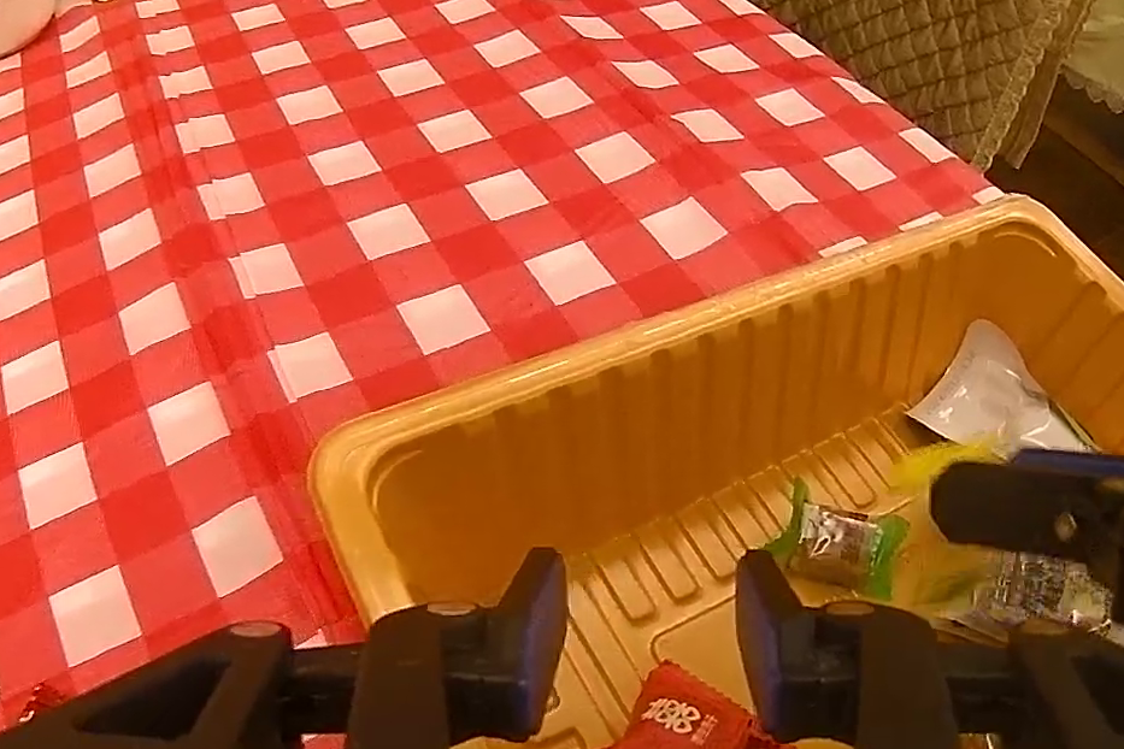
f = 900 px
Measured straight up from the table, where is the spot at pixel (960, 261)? ~2.2 in
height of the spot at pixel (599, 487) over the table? ~1.0 in
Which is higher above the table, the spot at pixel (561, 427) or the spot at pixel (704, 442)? The spot at pixel (561, 427)
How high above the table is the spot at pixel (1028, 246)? ~2.3 in
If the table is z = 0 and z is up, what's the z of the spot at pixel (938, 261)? ~2.4 in
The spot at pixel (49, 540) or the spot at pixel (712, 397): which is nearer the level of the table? The spot at pixel (49, 540)
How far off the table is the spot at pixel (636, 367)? ~2.4 in
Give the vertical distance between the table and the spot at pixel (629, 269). ~0.0 in
